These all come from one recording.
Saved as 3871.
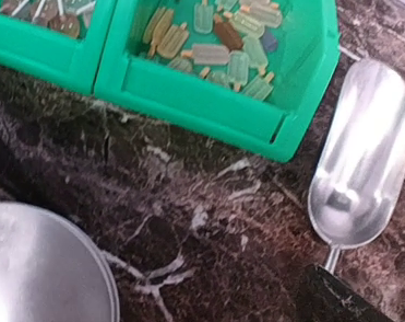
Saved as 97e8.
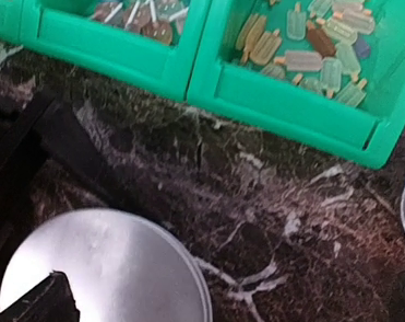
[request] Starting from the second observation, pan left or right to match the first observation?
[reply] right
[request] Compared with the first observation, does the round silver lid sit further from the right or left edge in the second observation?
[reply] left
